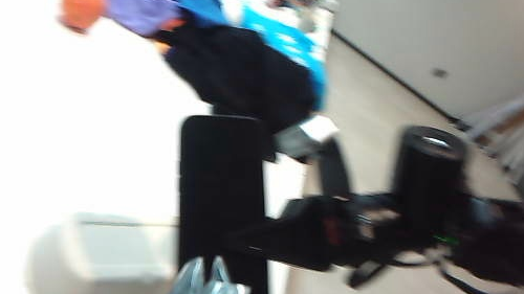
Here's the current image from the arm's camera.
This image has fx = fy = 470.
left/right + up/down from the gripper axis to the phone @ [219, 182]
Left 23 mm, down 191 mm.

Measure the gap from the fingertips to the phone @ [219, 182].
319 mm.

